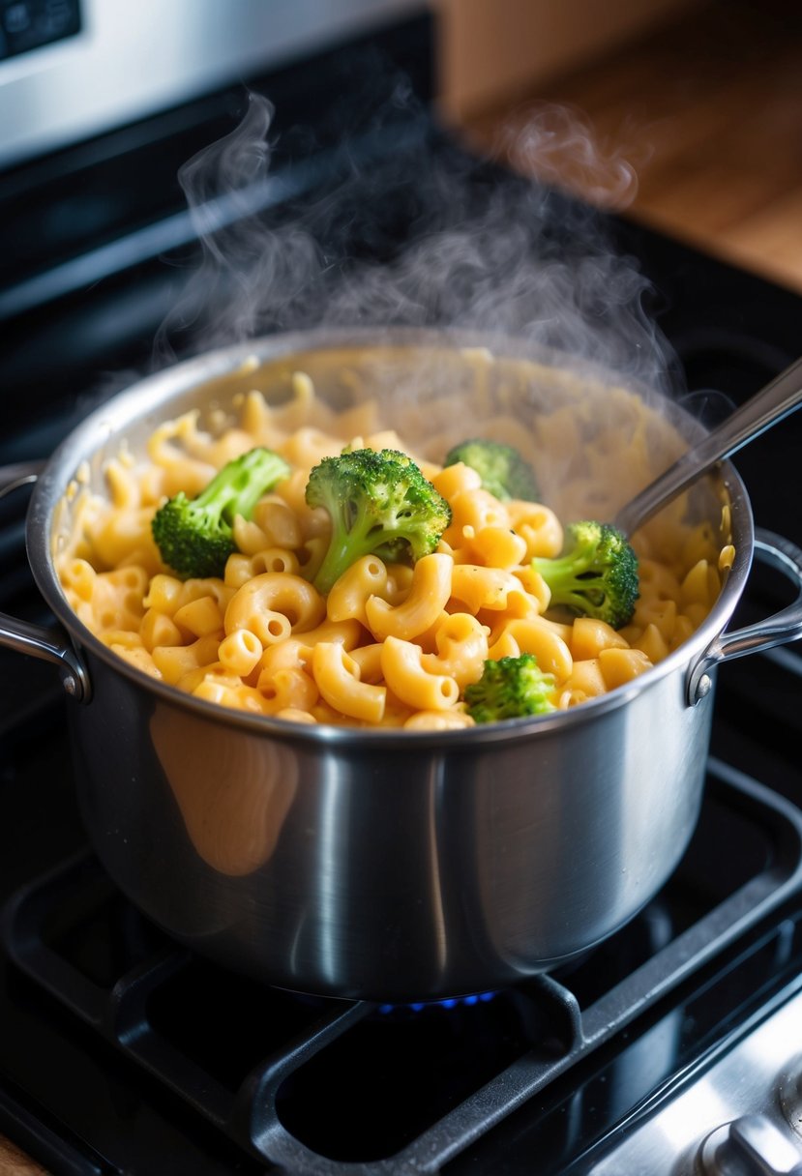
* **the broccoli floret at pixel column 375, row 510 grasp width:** 0.045 metres
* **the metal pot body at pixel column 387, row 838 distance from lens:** 0.627 metres
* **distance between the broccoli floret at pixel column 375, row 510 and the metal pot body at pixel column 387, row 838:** 0.118 metres
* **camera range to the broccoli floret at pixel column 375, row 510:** 0.694 metres
